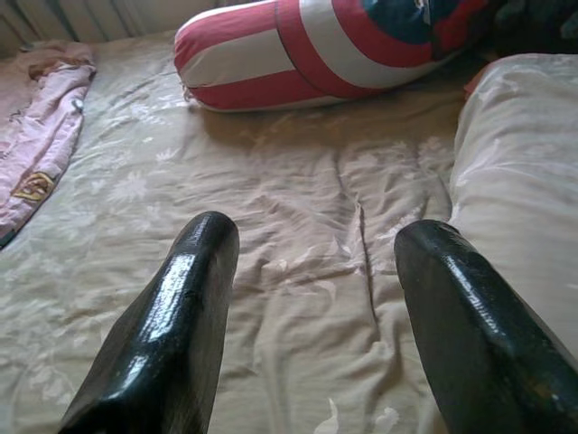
How far away from the viewer does the point at (x=479, y=15) sit, in m? Just the number.
0.637
At what distance from the camera does the point at (x=135, y=195) appear, in m? Just the number.
0.659
Quick one: the point at (x=39, y=370) nearer the lens than the point at (x=405, y=203)?
Yes.
checking depth order, the point at (x=42, y=105) or the point at (x=386, y=250) nearer the camera?
point at (x=386, y=250)
